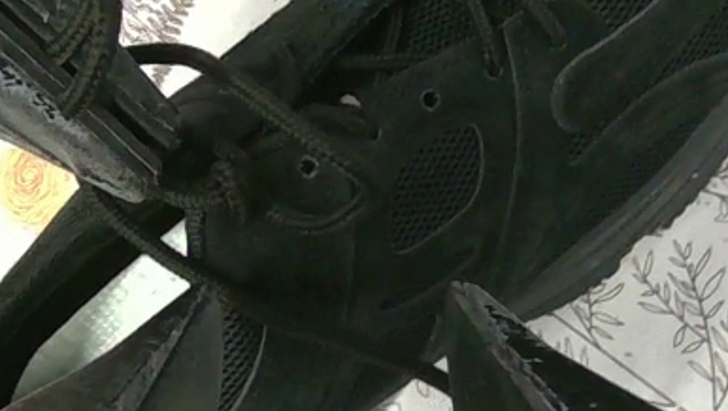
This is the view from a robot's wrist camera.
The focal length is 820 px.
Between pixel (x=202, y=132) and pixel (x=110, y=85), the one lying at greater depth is pixel (x=202, y=132).
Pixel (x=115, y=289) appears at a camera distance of 0.20 meters.
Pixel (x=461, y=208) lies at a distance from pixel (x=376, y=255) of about 0.02 meters.
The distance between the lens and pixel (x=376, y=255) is 0.17 meters.
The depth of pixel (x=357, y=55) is 0.18 meters.
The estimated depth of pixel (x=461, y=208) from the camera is 0.18 meters.
